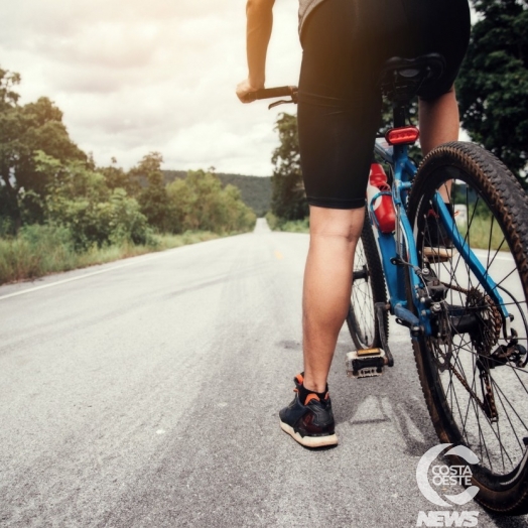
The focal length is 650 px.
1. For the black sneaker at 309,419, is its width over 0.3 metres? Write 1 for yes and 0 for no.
0
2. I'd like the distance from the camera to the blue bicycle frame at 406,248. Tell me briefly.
Its depth is about 1.43 metres.
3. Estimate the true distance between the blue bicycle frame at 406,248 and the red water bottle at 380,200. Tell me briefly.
I get 0.21 metres.
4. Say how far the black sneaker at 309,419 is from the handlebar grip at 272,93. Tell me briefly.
It comes to 0.77 metres.
